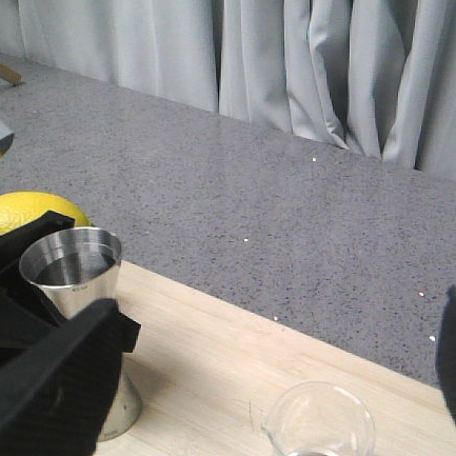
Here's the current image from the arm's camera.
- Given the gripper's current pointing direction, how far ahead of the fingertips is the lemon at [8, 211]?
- About 24.8 centimeters.
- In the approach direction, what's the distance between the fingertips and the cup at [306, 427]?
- About 10.3 centimeters.
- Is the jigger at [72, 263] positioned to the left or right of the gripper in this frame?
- Left.
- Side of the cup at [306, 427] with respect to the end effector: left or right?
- Right.
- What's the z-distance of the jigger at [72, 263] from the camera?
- About 26.4 centimeters.
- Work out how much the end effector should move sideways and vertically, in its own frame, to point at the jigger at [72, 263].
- 10.9 centimeters to the left; 5.6 centimeters down.
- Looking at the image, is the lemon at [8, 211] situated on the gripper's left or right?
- Left.
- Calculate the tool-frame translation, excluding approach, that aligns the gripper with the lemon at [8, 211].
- 19.7 centimeters to the left; 7.2 centimeters down.
